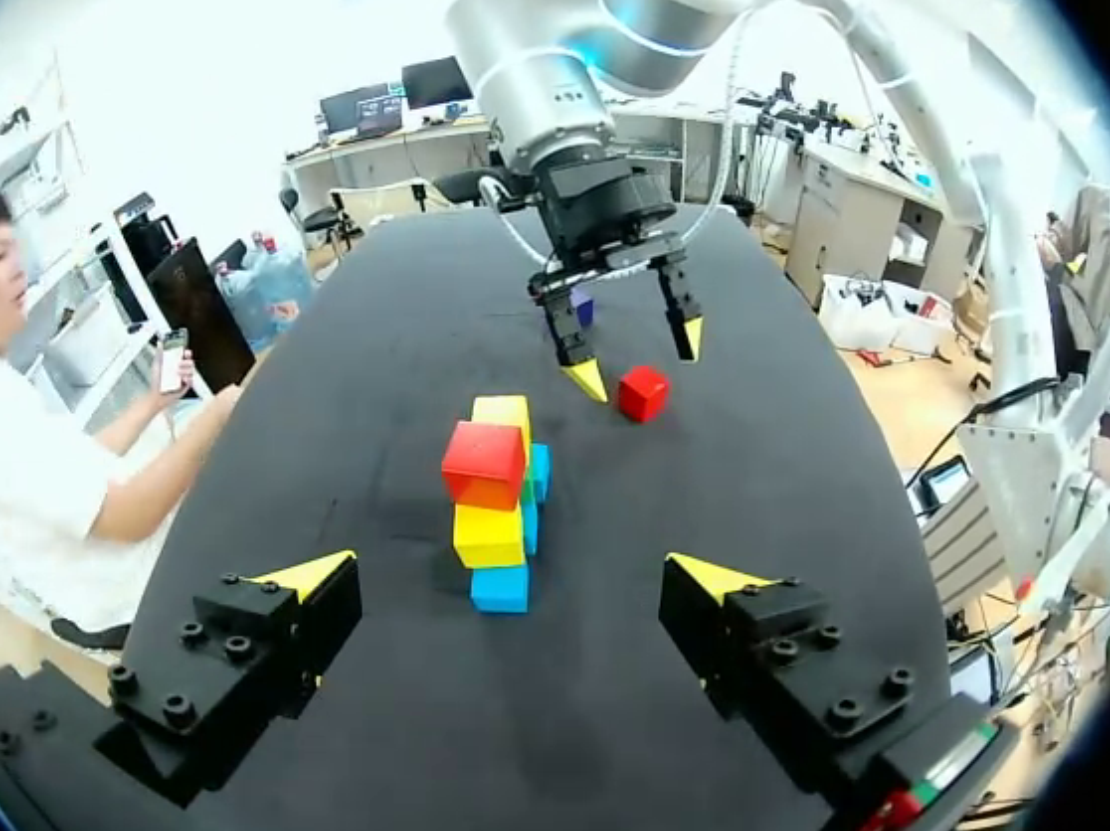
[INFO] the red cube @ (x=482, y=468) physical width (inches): 1.4
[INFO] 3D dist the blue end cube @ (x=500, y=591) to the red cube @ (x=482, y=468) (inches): 3.6
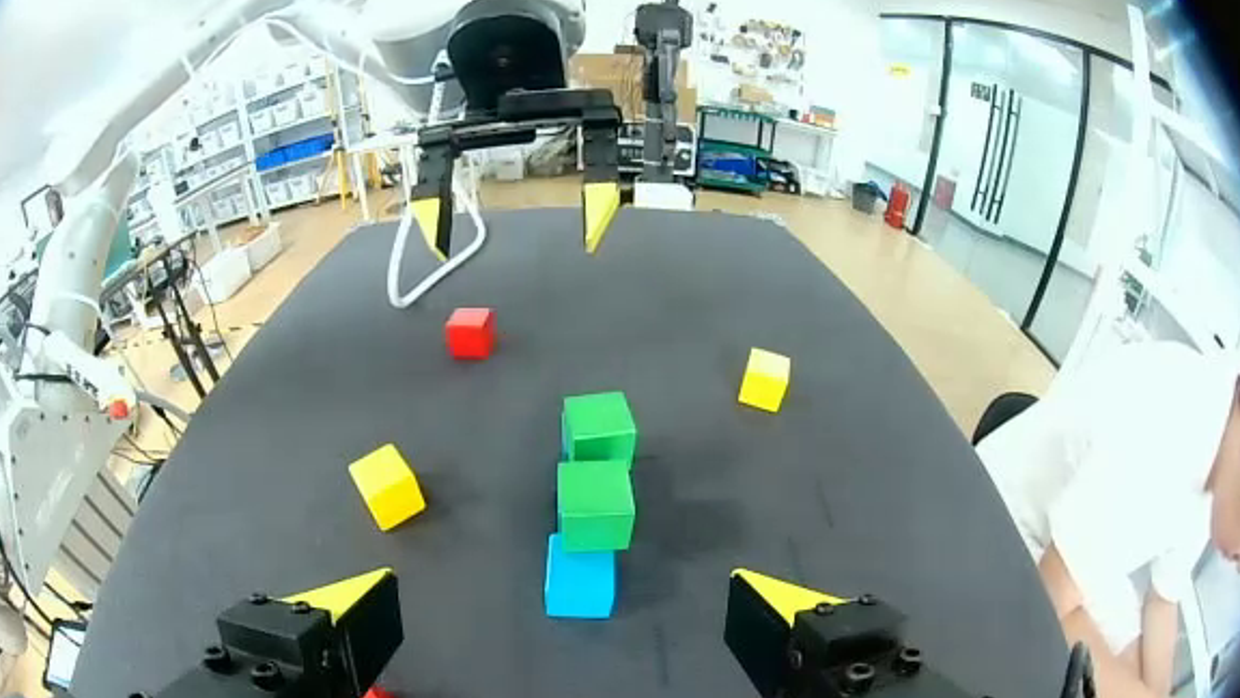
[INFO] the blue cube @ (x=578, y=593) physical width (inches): 1.2
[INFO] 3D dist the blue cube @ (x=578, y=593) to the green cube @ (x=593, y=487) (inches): 1.9
